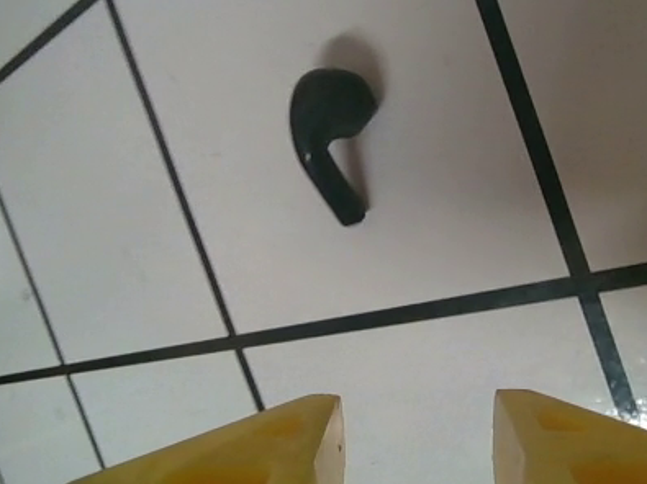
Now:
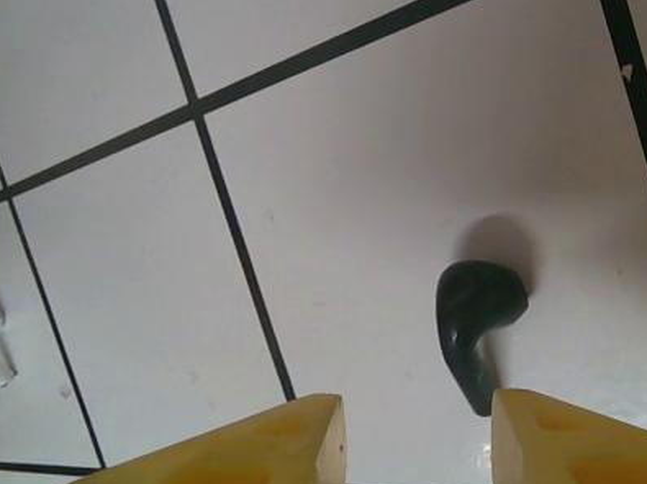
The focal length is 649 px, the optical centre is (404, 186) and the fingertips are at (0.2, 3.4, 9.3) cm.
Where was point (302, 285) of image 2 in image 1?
[202, 140]
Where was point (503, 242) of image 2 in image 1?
[355, 57]
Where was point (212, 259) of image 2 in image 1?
[129, 133]
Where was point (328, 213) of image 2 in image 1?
[216, 63]
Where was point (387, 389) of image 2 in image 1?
[276, 227]
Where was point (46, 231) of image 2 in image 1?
out of view
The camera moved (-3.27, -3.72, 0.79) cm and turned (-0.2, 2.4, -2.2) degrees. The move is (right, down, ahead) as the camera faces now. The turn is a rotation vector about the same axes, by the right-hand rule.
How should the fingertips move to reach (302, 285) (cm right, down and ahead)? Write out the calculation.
In image 1: (202, 140)
Lens distortion: small
With the camera's turn undone = (202, 140) rotated by (0.2, -2.4, 2.2) degrees = (174, 129)
Shift in y = 129 - 285 = -156 px
Pixels from centre = 129 - 186 = -57 px
Depth = (focal length * move down - pixels from centre * move ahead) / shift = (649 * (-3.72) - (-57) * 0.79) / (-156) = (-2414.28 - (-45.03)) / (-156) = -2369.25 / (-156) = 15.2 cm
Right of the camera = (x - centre x) * depth / focal length = (302 - 404) * 15.2 / 649 = -2.4 cm
Down from the camera = (y - centre y) * depth / focal length = (285 - 186) * 15.2 / 649 = 2.3 cm
From the fingertips = (right, down, depth) - fingertips = (-2.4, 2.3, 15.2) - (0.2, 3.4, 9.3) = (-2.6, -1.1, 5.9) cm
Between the fingers? no
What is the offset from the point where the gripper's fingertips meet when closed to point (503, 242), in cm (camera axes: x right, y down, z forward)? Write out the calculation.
In image 1: (355, 57)
Lens distortion: small
With the camera's turn undone = (355, 57) rotated by (0.2, -2.4, 2.2) degrees = (333, 52)
Shift in y = 52 - 242 = -190 px
Pixels from centre = 52 - 186 = -134 px
Depth = (focal length * move down - pixels from centre * move ahead) / shift = (649 * (-3.72) - (-134) * 0.79) / (-190) = (-2414.28 - (-105.86)) / (-190) = -2308.42 / (-190) = 12.1 cm
Right of the camera = (x - centre x) * depth / focal length = (503 - 404) * 12.1 / 649 = 1.8 cm
Down from the camera = (y - centre y) * depth / focal length = (242 - 186) * 12.1 / 649 = 1.0 cm
From the fingertips = (right, down, depth) - fingertips = (1.8, 1.0, 12.1) - (0.2, 3.4, 9.3) = (1.6, -2.4, 2.8) cm
Between the fingers? no
